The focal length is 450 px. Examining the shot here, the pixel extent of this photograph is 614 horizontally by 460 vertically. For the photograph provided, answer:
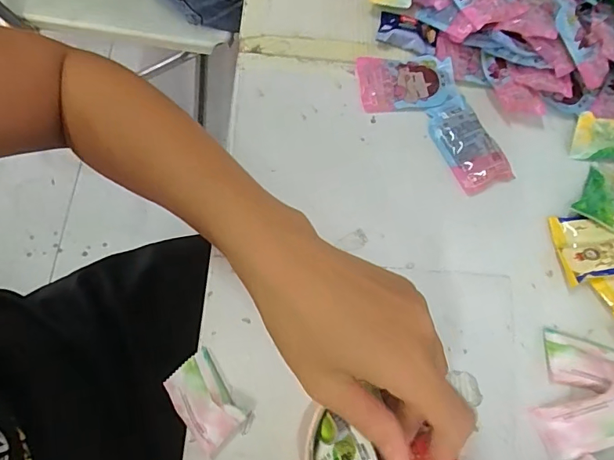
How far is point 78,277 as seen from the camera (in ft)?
1.642

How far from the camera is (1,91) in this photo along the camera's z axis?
0.749 feet

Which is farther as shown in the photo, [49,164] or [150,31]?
[49,164]

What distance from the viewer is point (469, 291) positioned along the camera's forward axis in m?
0.341

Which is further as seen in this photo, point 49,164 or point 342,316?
point 49,164

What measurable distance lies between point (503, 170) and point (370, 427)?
24.8 cm

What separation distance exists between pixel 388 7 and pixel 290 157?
181mm

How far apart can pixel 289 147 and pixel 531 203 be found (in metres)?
0.208

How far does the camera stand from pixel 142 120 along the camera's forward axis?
0.263 meters

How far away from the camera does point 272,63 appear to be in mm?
401

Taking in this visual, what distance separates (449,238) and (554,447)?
0.531ft

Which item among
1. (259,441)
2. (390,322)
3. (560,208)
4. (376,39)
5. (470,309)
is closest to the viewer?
(390,322)

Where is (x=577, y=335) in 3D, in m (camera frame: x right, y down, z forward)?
(0.204, 0.080, 0.336)

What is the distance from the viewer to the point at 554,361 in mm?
323

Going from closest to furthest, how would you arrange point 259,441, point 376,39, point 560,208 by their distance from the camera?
point 259,441 < point 560,208 < point 376,39

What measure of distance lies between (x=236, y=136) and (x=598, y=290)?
1.014ft

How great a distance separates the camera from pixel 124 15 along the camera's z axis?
2.678 feet

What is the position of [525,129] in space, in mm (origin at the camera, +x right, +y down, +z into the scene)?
(195, -90, 397)

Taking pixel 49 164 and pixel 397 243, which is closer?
pixel 397 243

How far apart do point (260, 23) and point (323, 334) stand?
32.2 cm

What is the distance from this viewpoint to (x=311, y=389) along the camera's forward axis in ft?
0.720

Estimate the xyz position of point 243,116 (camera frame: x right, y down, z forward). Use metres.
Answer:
(-0.053, -0.096, 0.374)

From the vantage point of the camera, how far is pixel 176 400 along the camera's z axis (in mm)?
300
